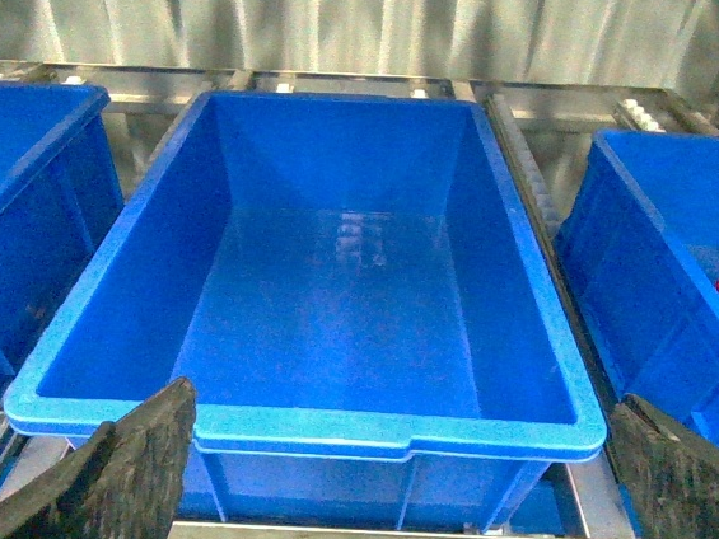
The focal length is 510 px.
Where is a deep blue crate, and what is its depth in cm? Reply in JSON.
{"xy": [325, 258], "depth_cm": 67.8}
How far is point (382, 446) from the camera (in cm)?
27.7
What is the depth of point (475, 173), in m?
0.619
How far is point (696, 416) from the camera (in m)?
0.399
